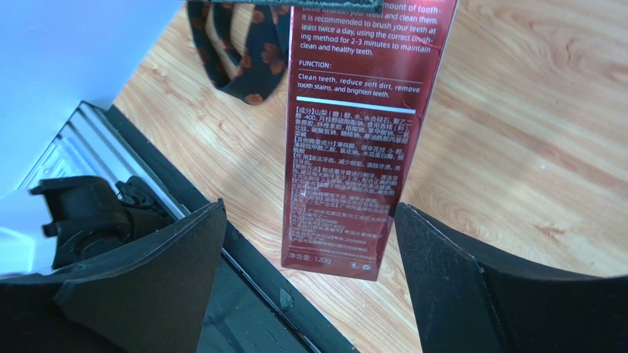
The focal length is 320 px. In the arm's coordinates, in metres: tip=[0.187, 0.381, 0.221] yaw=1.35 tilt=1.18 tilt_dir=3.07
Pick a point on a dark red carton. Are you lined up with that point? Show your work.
Dark red carton: at (350, 147)
Where the gripper would land, going straight down: (308, 211)
Gap right in the image ≈ 0.025 m
Gap up in the image ≈ 0.022 m
Image right, in the arm's axes = (cos(yaw), sin(yaw)) = (cos(1.35), sin(1.35)) = (0.219, 0.976)
Image up, in the arm's axes = (-sin(yaw), cos(yaw)) = (-0.976, 0.219)
Move = gap right × image right + gap up × image up = 0.025 × (0.219, 0.976) + 0.022 × (-0.976, 0.219) = (-0.016, 0.029) m
New position = tip + move = (0.187, 0.381) + (-0.016, 0.029) = (0.171, 0.410) m
Length of the move = √((-0.016)² + 0.029²) = 0.033 m
Lined up (within 0.02 m)? 0.033 ≥ 0.02, so no
